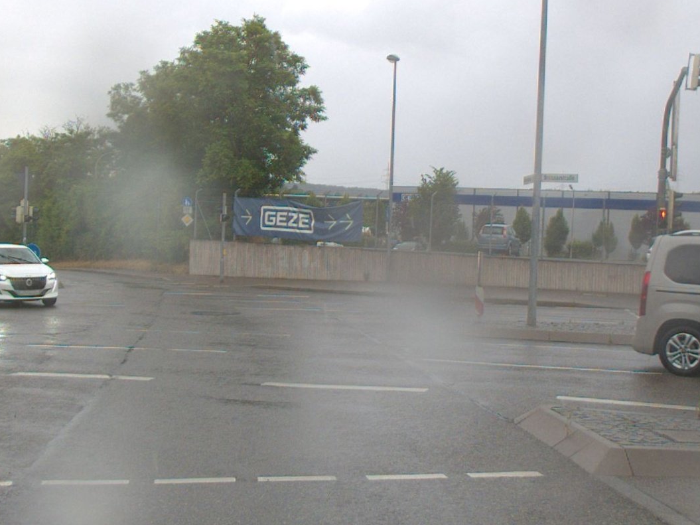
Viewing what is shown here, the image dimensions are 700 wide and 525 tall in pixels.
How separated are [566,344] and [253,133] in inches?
1244

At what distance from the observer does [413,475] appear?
715 centimetres

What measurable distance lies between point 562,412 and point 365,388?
2935 millimetres

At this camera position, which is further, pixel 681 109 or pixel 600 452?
pixel 681 109

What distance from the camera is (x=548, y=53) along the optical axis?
20.0 metres

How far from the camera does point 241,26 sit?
164ft

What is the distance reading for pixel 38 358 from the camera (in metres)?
14.1

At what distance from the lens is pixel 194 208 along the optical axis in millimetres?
47170

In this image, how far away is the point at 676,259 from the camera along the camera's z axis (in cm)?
1419

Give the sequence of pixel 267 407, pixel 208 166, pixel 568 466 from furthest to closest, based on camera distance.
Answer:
1. pixel 208 166
2. pixel 267 407
3. pixel 568 466

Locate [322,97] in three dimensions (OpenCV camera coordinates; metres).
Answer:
(-1.34, -7.48, 50.74)

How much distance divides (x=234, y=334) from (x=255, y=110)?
3054 centimetres

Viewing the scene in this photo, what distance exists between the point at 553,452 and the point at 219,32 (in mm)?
42038

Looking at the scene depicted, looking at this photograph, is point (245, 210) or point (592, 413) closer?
point (592, 413)

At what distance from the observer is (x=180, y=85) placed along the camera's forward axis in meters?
49.1

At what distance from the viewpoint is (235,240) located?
45.0 metres

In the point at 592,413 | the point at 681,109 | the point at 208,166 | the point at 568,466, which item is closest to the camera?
the point at 568,466

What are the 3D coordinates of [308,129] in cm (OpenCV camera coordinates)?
(-201, -615, 5172)

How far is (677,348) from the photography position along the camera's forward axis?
45.9 feet

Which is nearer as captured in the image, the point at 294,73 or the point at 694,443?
the point at 694,443

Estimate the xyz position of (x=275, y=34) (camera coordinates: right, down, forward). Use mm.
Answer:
(-3489, -10220, 50023)

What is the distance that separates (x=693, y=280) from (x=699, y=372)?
1.15m

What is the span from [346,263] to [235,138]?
34.5 ft
